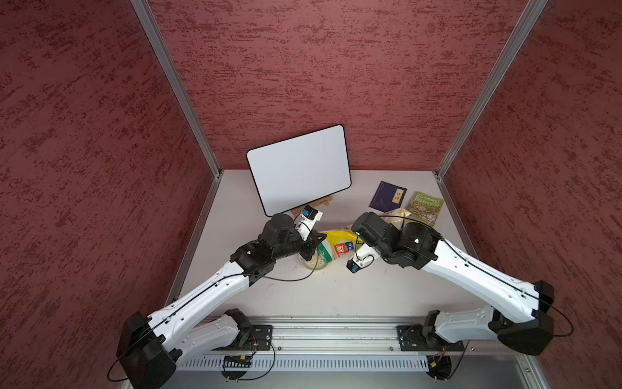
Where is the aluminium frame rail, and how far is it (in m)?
(293, 329), 0.779 m
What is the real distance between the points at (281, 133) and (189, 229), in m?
0.591
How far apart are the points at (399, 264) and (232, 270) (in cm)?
35.8
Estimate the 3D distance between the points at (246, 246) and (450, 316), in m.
0.559
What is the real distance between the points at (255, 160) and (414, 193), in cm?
75.0
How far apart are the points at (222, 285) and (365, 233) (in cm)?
31.9
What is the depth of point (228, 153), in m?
1.187
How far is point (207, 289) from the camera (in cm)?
46.7
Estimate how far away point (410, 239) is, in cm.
46.1
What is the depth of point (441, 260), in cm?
43.5
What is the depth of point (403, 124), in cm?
105.7
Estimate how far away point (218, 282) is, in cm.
48.2
